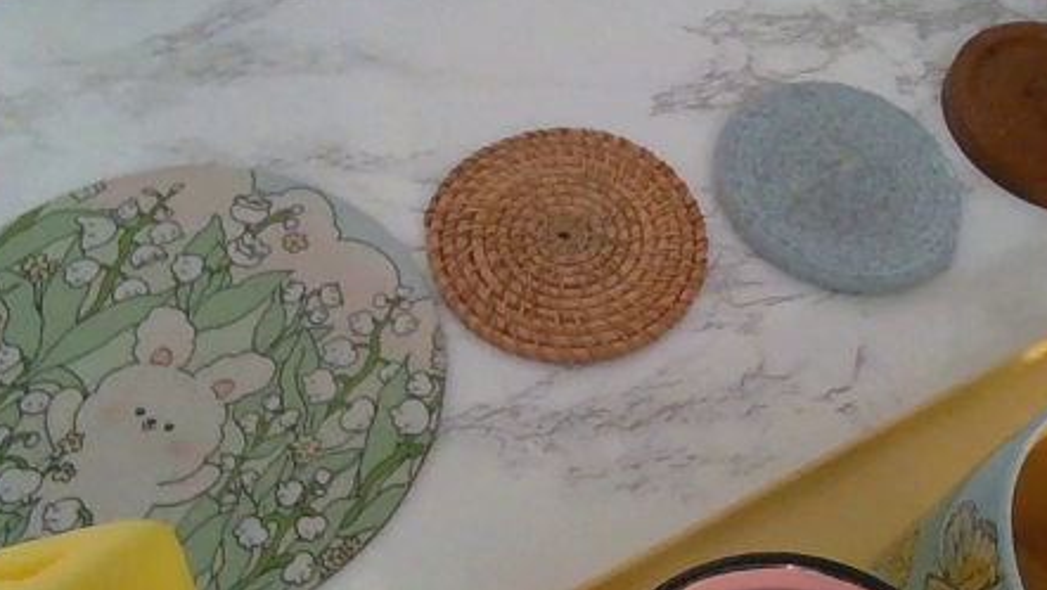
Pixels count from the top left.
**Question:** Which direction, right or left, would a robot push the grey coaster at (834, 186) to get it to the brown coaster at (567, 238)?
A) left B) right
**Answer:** A)

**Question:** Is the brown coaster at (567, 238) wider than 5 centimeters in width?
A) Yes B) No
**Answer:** A)

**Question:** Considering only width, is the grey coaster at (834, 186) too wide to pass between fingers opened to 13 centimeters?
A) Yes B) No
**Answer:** B)

